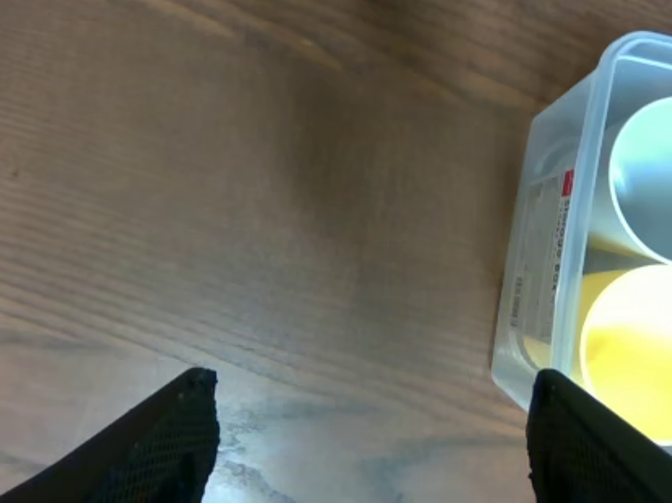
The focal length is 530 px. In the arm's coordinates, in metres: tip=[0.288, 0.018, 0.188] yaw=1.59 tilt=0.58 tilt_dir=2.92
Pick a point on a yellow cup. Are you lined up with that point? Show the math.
Yellow cup: at (659, 355)
Where the gripper would land: (306, 311)
Offset right in the image ~ 0.160 m
Offset up in the image ~ -0.016 m
Image right, in the arm's axes = (cos(yaw), sin(yaw)) = (cos(1.59), sin(1.59)) = (-0.019, 1.000)
Image up, in the arm's axes = (-sin(yaw), cos(yaw)) = (-1.000, -0.019)
Move = offset right * image right + offset up * image up = 0.160 * (-0.019, 1.000) + (-0.016) * (-1.000, -0.019) = (0.013, 0.160) m
New position = tip + move = (0.288, 0.018) + (0.013, 0.160) = (0.301, 0.178) m
Distance to move = sqrt(0.013**2 + 0.160**2) = 0.161 m
Lined up (within 0.02 m)? 0.161 >= 0.02, so no
